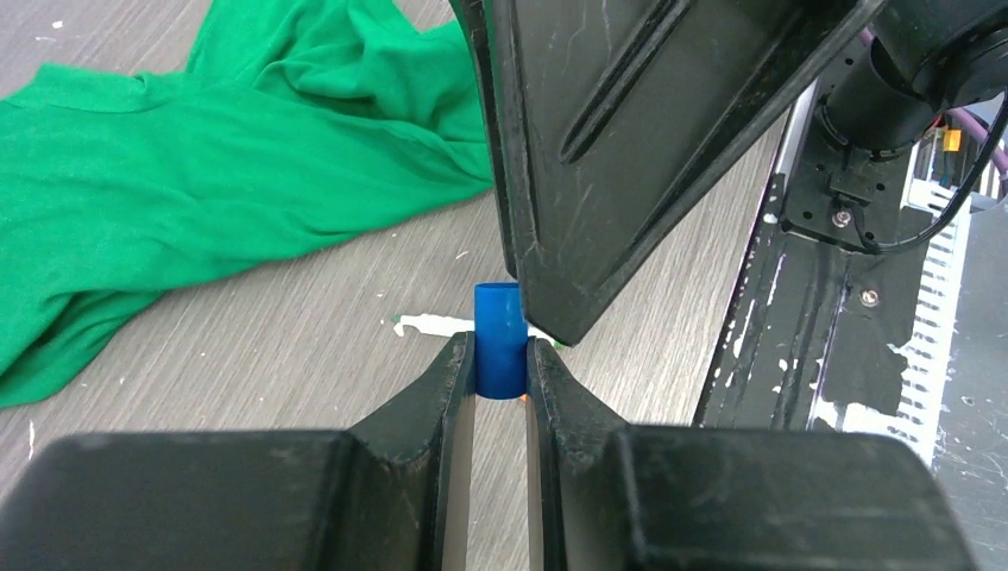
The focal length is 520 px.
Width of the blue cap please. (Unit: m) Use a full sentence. Edge to edge, the blue cap spans 0.014 m.
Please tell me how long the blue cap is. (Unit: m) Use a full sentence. The longest measurement of the blue cap is around 0.031 m.
